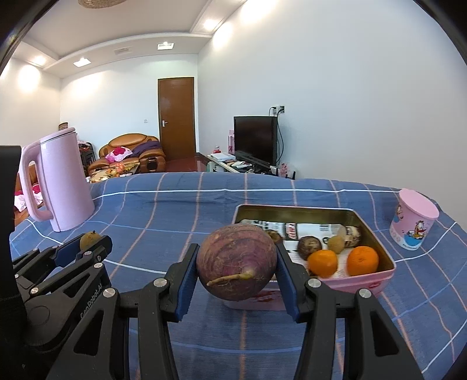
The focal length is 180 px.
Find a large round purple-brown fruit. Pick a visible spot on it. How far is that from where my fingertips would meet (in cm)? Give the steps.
Where the fingertips would meet: pixel (236, 251), depth ≈ 12.9 cm
Large round purple-brown fruit: pixel (236, 262), depth ≈ 8.4 cm
Ahead = object depth - fingertip depth = 8.4 - 12.9 = -4.5 cm
Right of the fingertips ≈ 0.0 cm
Down from the fingertips ≈ -0.7 cm
Total distance = sqrt(ahead^2 + right^2 + down^2) = sqrt((-4.5)^2 + 0.0^2 + (-0.7)^2) = 4.6 cm
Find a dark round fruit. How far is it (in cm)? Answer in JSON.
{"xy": [308, 247], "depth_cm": 22.0}
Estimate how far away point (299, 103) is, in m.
1.271
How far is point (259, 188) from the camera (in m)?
0.331
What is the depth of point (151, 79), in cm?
312.4
